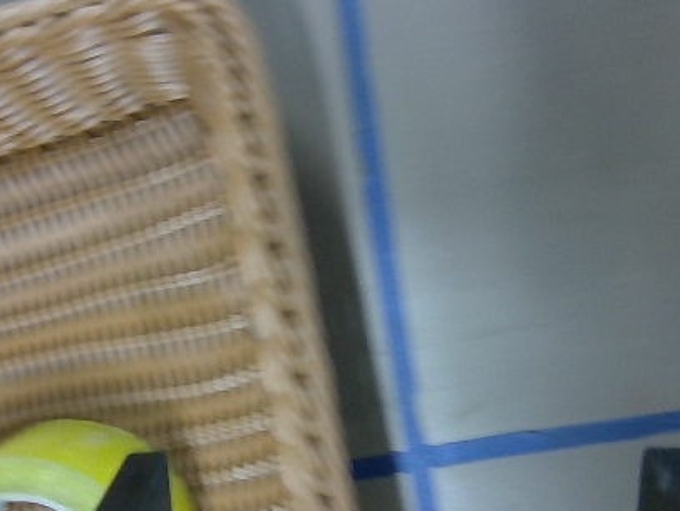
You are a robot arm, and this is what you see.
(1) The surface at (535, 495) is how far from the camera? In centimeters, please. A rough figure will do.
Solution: 33 cm.
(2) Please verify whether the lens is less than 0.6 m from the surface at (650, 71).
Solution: Yes.
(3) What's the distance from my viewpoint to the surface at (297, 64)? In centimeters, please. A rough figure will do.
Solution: 32 cm.
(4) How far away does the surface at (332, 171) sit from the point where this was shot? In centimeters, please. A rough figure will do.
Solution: 33 cm.
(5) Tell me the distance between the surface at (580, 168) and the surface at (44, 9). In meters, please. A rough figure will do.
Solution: 0.21 m.
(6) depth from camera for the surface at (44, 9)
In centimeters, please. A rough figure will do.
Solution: 26 cm.
